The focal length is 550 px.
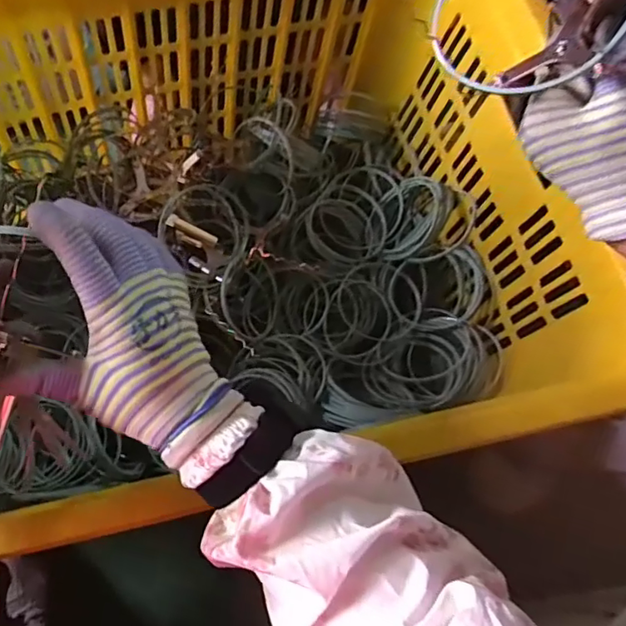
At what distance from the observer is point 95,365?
1.051ft

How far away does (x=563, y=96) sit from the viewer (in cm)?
41.8

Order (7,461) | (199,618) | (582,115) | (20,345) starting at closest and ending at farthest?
(20,345), (582,115), (7,461), (199,618)

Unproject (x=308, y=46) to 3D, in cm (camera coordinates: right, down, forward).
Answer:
(-1.7, -34.0, 76.7)

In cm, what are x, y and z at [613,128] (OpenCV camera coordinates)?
(17.6, -10.9, 39.8)

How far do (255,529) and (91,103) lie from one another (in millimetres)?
633

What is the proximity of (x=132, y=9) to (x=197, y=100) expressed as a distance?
0.521ft

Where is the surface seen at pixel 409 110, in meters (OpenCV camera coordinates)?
(0.118, -0.270, 0.827)

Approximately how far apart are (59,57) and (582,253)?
61.0cm

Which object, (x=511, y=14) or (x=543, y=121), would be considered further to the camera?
(x=511, y=14)

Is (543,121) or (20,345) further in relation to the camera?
(543,121)

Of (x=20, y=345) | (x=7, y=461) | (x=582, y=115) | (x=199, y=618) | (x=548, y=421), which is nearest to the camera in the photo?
(x=20, y=345)

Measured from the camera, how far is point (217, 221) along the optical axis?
30.75 inches

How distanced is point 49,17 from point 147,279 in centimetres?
44.7

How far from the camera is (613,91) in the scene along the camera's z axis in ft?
1.32

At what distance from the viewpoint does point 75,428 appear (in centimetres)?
61.0

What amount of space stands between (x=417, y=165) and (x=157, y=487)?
59.2 cm

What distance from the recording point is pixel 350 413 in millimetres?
663

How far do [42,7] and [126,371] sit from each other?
0.49 meters

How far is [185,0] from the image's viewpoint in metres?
0.65

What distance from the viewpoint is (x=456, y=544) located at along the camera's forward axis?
346mm

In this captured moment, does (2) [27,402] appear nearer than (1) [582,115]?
No

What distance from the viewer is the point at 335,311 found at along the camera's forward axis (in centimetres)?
73.7
